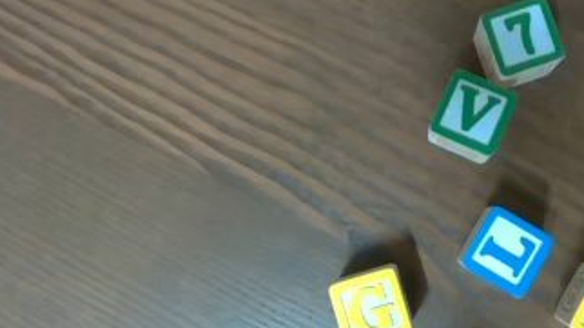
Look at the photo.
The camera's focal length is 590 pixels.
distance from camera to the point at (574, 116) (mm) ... 268
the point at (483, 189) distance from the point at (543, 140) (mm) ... 37
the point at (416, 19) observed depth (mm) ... 289
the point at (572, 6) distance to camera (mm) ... 274
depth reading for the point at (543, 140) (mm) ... 270
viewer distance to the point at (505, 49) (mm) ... 249
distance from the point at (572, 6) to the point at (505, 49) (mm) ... 57
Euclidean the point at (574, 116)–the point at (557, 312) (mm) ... 93
